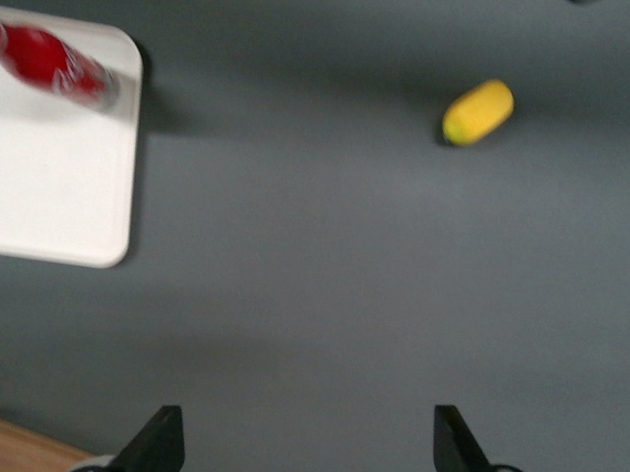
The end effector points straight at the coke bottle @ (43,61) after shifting 235 mm left and 199 mm up.
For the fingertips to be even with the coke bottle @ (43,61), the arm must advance 229 mm.
